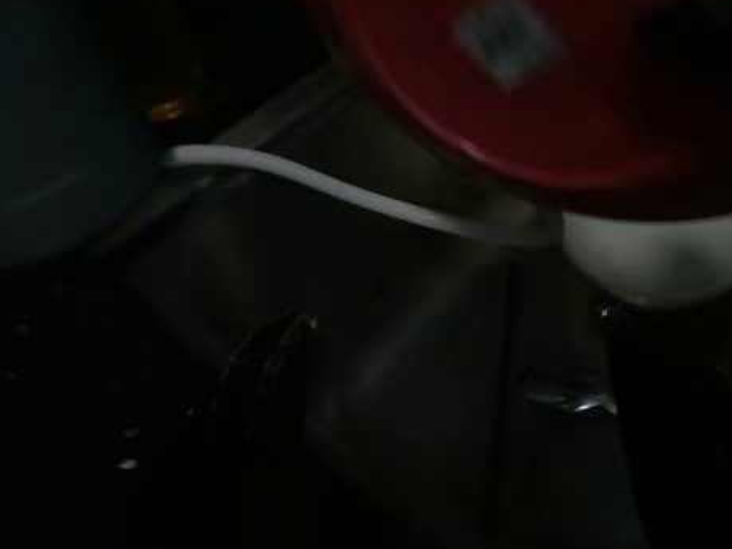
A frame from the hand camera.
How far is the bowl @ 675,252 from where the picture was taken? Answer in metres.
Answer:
Estimated at 0.438 m.
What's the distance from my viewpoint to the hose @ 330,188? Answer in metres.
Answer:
0.381 m.
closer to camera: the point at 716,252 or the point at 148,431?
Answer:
Should be the point at 148,431.
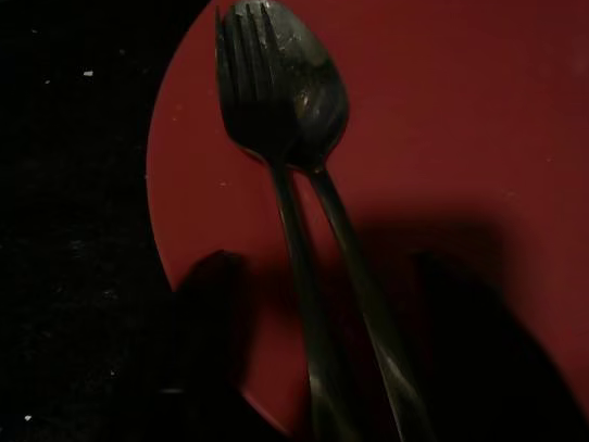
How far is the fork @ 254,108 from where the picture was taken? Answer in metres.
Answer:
Estimated at 0.123 m.
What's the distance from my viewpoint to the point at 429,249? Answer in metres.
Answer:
0.116 m.
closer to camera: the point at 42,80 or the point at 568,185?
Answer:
Should be the point at 568,185.
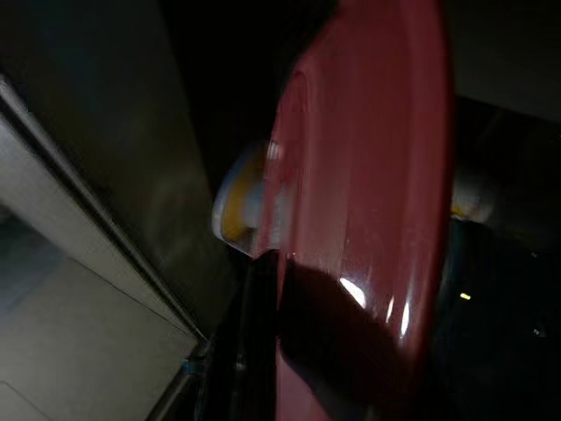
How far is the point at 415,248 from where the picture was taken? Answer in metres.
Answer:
Estimated at 0.063 m.
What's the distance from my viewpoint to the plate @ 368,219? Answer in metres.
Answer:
0.072 m.
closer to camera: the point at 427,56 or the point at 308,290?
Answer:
Should be the point at 427,56.
